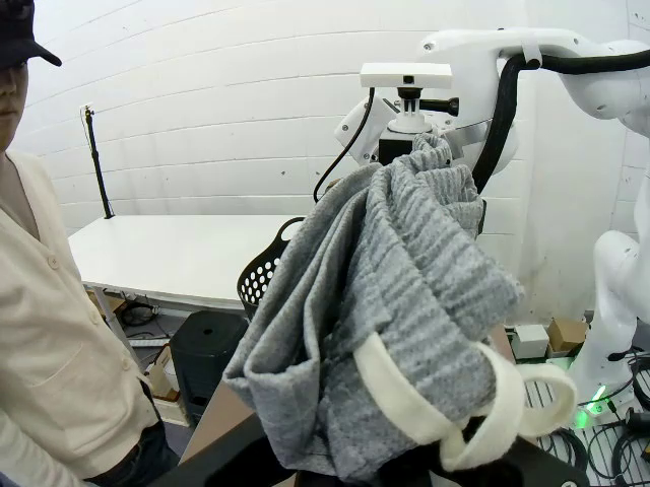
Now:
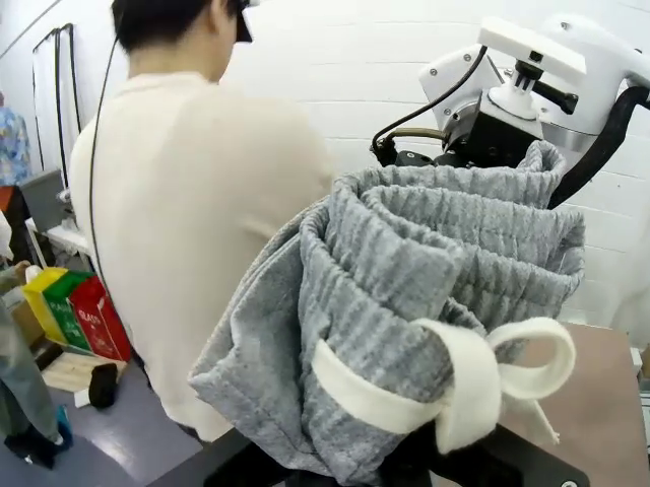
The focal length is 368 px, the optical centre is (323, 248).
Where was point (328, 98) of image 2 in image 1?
[193, 125]
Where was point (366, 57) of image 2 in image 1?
[224, 80]
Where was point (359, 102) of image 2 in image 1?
[221, 126]
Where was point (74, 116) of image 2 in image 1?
out of view
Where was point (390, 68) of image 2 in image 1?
[247, 88]
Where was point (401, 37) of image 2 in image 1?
[256, 56]
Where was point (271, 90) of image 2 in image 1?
[142, 124]
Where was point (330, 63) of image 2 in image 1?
[192, 90]
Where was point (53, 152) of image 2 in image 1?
out of view
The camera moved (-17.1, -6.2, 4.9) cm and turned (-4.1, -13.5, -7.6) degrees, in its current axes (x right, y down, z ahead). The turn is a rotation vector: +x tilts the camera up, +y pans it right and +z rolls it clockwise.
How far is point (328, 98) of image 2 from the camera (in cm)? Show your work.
Same point in image 1: (193, 125)
Lens distortion: too large to triangulate
Depth by eye ≈ 165.2 cm
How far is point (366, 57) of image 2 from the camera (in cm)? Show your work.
Same point in image 1: (224, 80)
Lens distortion: too large to triangulate
Depth by eye ≈ 148.0 cm
